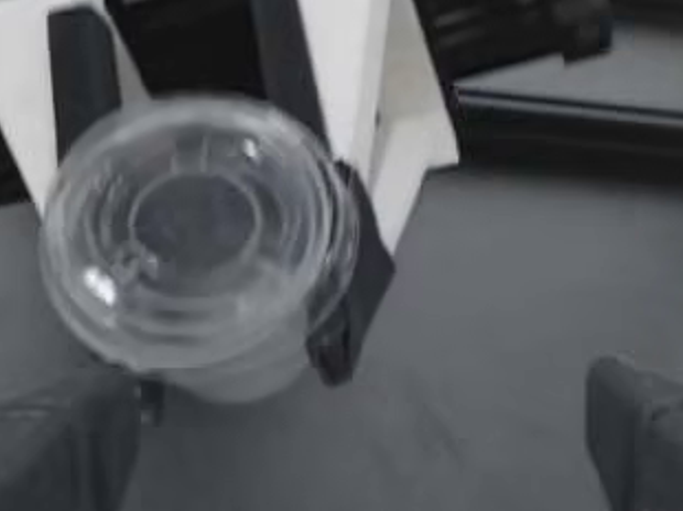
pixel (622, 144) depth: 599 mm.
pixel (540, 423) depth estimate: 456 mm.
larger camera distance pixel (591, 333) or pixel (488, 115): Pixel (488, 115).
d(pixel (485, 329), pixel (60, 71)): 297 mm.
